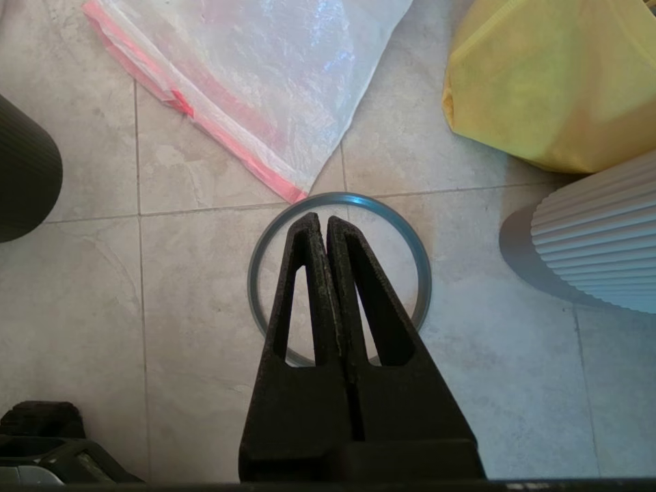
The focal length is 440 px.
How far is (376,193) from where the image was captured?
64.1cm

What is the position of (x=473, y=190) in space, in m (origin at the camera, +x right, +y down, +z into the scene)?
(0.210, -0.079, 0.649)

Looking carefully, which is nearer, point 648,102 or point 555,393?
point 648,102

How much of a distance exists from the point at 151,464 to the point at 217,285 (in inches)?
10.37

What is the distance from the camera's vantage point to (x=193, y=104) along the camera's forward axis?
2.025ft

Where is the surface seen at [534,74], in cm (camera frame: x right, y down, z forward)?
(23.4, -19.6, 51.2)

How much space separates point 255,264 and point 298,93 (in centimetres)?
25.3

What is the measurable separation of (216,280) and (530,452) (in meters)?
0.502

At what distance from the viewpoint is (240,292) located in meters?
0.614

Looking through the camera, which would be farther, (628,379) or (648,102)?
(628,379)

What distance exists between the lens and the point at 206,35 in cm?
62.7

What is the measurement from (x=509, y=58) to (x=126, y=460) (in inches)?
28.25

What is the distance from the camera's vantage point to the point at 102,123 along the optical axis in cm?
62.7

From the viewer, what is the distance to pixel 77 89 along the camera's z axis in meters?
0.629

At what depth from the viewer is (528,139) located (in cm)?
55.1

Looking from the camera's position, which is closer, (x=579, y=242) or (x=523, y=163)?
(x=579, y=242)

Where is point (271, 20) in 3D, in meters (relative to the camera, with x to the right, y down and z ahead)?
(-0.079, -0.316, 0.605)

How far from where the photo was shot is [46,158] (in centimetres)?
56.9

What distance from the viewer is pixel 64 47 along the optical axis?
63.2 centimetres

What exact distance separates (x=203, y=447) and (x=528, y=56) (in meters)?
0.640

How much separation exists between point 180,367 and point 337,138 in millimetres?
395
